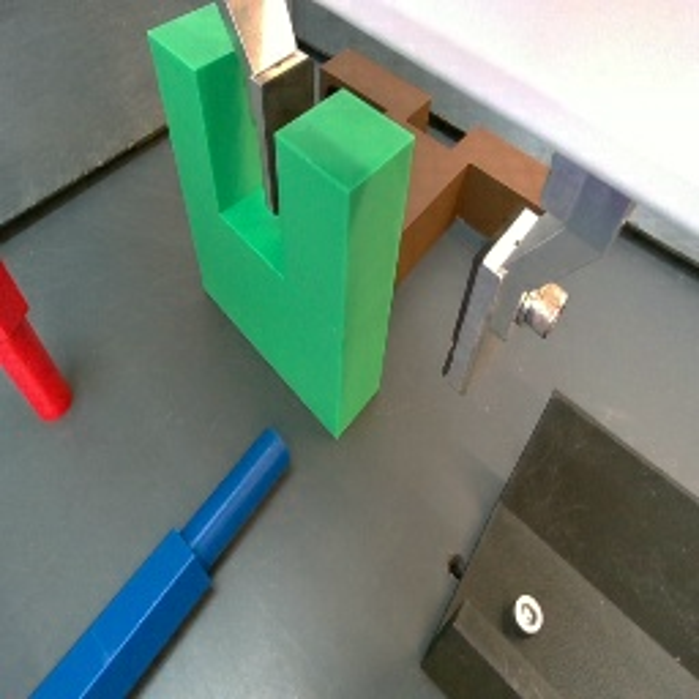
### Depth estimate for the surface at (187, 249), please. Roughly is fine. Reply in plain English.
The surface at (187, 249) has a depth from the camera of 0.25 m.

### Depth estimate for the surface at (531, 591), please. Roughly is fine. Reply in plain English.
The surface at (531, 591) has a depth from the camera of 0.16 m.

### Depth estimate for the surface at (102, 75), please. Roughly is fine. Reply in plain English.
The surface at (102, 75) has a depth from the camera of 0.27 m.

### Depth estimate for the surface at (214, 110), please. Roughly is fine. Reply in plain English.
The surface at (214, 110) has a depth from the camera of 0.15 m.

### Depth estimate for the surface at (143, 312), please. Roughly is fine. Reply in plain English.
The surface at (143, 312) has a depth from the camera of 0.22 m.

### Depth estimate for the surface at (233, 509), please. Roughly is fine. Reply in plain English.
The surface at (233, 509) has a depth from the camera of 0.16 m.

